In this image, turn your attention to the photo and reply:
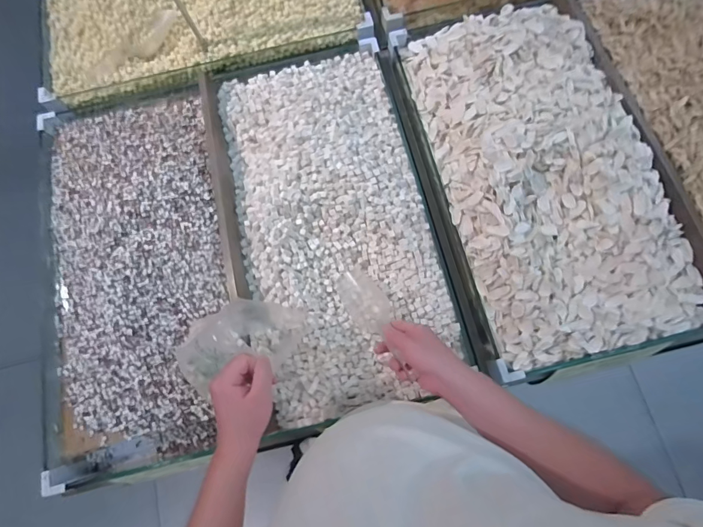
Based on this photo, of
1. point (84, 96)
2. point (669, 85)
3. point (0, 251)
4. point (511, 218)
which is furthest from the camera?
point (0, 251)

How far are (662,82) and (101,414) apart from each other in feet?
4.09

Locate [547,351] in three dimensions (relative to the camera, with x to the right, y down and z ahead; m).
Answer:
(0.337, 0.151, 0.659)

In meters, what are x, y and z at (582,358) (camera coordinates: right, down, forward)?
(0.400, 0.164, 0.663)

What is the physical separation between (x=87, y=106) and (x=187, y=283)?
1.662 ft

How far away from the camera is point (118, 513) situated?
1735 millimetres

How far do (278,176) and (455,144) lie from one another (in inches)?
14.04

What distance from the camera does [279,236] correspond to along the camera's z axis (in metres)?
0.71

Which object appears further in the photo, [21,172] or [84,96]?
[21,172]

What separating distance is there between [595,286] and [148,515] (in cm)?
213.1

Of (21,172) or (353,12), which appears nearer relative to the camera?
(353,12)

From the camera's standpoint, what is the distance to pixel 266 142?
0.77 m

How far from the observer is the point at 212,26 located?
880 millimetres

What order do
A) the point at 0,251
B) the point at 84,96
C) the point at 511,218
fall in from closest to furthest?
the point at 511,218 → the point at 84,96 → the point at 0,251

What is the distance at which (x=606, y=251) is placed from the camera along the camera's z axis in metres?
0.68

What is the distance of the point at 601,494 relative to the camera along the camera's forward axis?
40.3cm

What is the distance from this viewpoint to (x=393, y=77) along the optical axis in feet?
2.93

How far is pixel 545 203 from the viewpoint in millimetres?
727

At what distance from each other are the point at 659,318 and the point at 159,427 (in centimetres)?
89.1

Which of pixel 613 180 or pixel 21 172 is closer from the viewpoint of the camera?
pixel 613 180

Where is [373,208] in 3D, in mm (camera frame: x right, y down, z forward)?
(43, -105, 732)

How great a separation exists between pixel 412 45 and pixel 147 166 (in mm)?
633

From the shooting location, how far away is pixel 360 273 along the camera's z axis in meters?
0.75
